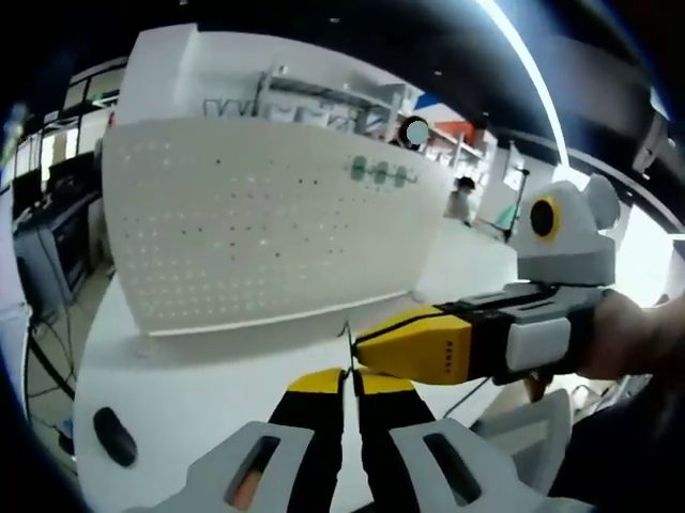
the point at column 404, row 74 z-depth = 243.6 cm
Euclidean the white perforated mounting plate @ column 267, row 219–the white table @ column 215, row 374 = 27.0 cm
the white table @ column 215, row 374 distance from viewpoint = 29.5 cm
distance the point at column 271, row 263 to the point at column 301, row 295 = 10.3 cm
